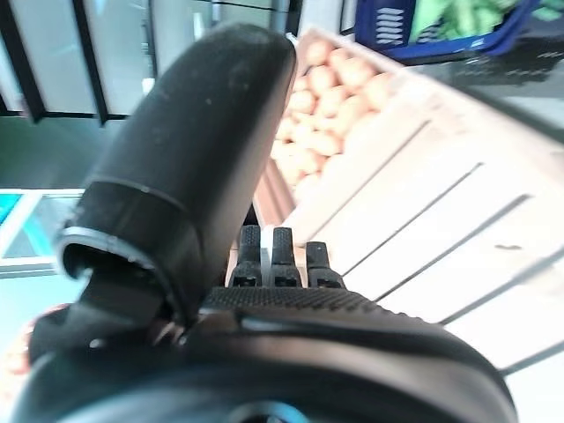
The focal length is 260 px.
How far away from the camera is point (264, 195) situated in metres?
0.49

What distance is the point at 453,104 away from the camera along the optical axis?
0.32 metres

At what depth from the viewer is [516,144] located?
28.4cm

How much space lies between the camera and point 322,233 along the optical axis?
452 mm

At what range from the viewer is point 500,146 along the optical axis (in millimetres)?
300

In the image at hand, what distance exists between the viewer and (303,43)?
22.67 inches

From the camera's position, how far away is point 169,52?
2064 millimetres

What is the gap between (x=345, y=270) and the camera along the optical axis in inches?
17.04

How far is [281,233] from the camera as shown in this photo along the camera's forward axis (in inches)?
6.23
